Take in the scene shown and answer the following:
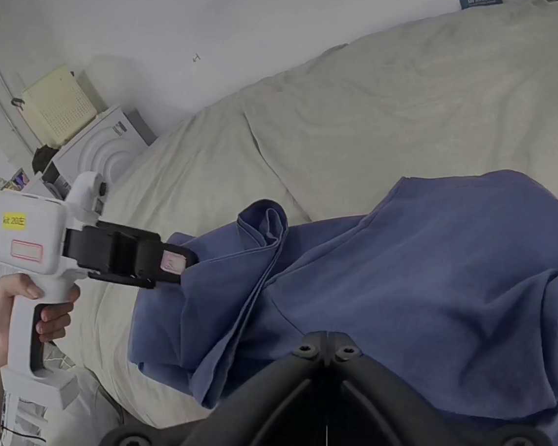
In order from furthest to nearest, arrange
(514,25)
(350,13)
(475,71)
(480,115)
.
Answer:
(350,13) > (514,25) > (475,71) > (480,115)

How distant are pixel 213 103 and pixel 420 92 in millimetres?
1119

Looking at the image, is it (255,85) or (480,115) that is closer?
(480,115)

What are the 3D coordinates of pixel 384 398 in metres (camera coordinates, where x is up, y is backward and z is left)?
(-0.046, -0.059, -0.025)

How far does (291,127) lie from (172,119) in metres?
1.360

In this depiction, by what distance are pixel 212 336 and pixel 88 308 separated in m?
0.413

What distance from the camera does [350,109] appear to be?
0.414m

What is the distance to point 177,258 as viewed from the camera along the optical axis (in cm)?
24.4

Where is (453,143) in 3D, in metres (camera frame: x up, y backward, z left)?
(0.083, -0.242, -0.180)

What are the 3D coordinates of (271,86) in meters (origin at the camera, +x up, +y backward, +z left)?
(0.442, -0.839, 0.035)

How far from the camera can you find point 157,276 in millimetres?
230

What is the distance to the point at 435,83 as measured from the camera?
338 millimetres

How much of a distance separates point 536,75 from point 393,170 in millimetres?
262

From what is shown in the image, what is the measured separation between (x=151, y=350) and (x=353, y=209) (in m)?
0.229

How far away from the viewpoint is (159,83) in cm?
139.3

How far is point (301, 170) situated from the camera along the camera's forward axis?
0.359 m

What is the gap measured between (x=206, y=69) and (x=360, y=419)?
1498 millimetres

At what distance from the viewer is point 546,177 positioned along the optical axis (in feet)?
0.507

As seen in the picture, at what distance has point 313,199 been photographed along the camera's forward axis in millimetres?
304

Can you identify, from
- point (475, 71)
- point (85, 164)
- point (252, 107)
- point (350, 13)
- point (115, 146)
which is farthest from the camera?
point (115, 146)

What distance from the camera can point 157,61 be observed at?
50.62 inches

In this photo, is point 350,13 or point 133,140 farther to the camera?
point 133,140

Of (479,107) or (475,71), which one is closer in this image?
(479,107)
